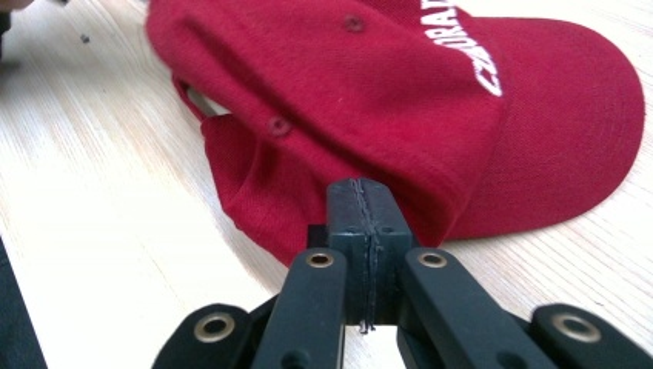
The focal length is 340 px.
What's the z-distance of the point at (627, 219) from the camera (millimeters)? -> 160 mm
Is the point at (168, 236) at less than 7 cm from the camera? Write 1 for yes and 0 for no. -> 0
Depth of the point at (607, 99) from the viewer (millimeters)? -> 156 mm
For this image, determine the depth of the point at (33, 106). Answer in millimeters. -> 210 mm
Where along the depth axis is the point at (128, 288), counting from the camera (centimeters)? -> 14.7 cm
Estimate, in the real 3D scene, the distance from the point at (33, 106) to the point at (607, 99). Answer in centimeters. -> 32.2 cm
